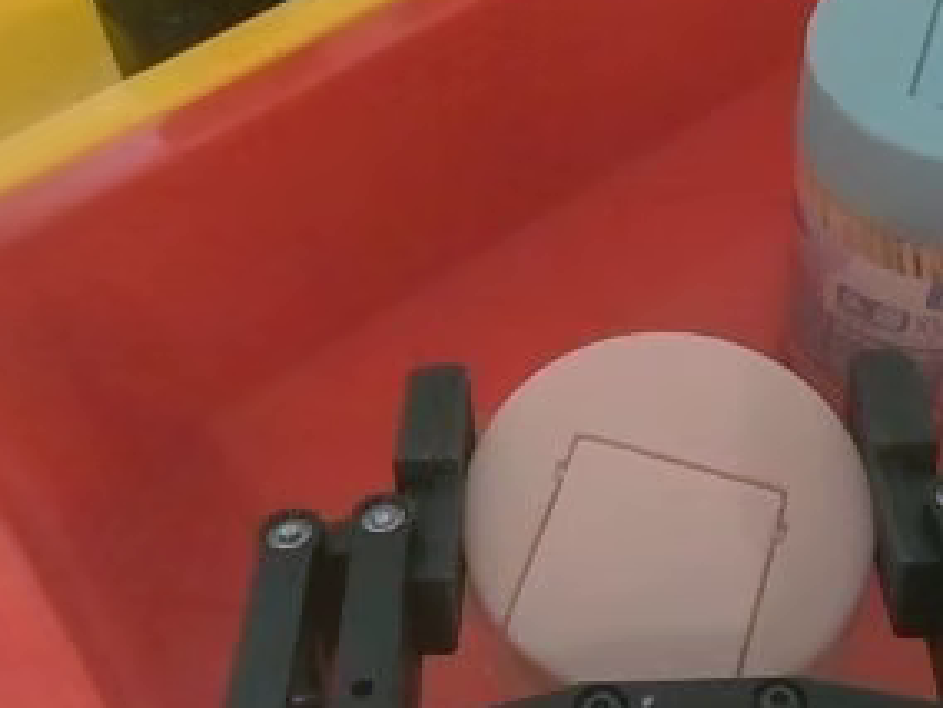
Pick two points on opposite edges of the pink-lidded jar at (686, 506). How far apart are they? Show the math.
True span ≈ 4.7 cm
Edges: (466, 506), (868, 506)
Apparent span = 868 − 466 = 402 px
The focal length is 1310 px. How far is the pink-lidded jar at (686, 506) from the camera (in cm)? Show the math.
Depth = focal length × true span ÷ apparent span = 1310 × 4.7 ÷ 402 = 15.3 cm
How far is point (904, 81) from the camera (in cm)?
19.4
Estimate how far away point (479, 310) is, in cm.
26.6
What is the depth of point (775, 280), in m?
0.267
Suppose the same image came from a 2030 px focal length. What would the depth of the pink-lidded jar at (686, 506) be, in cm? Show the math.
Depth = focal length × true span ÷ apparent span = 2030 × 4.7 ÷ 402 = 23.7 cm
